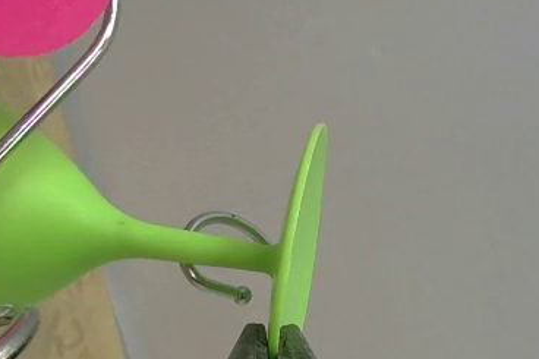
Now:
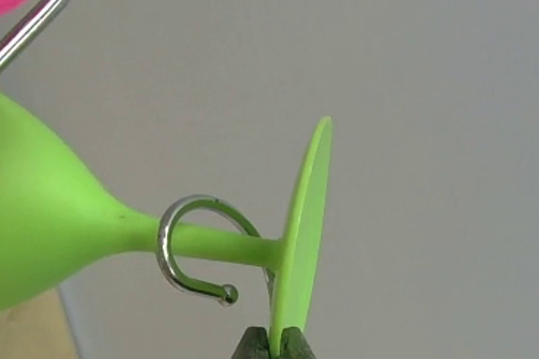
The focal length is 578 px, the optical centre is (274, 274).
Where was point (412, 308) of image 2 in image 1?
[457, 351]
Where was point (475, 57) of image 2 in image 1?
[502, 108]
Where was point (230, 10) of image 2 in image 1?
[275, 81]
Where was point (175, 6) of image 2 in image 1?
[226, 81]
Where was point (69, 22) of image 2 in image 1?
[135, 101]
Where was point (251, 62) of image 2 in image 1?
[294, 125]
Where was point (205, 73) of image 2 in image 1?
[254, 138]
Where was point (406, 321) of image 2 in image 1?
out of view
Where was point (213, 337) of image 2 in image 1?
out of view
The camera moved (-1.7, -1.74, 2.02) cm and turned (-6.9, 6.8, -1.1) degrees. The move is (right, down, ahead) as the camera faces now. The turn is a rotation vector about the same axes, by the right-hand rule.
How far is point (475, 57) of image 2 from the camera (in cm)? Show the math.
Same point in image 1: (502, 108)
Lens distortion: small
Without the rotation = (502, 108) rotated by (6.9, -6.8, 1.1) degrees = (437, 42)
Disparity in x = 437 - 475 = -38 px
Pixels from centre = 437 - 274 = 163 px
Depth = (focal length · move right - pixels from centre · move ahead) / disparity = (578 · (-1.7) - 163 · 2.02) / (-38) = (-982.6 - 329.26) / (-38) = -1311.86 / (-38) = 34.5 cm
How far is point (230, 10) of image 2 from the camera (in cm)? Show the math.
Same point in image 1: (275, 81)
Lens distortion: small
Without the rotation = (275, 81) rotated by (6.9, -6.8, 1.1) degrees = (209, -2)
Disparity in x = 209 - 230 = -21 px
Pixels from centre = 209 - 274 = -65 px
Depth = (focal length · move right - pixels from centre · move ahead) / disparity = (578 · (-1.7) - (-65) · 2.02) / (-21) = (-982.6 - (-131.3)) / (-21) = -851.3 / (-21) = 40.5 cm
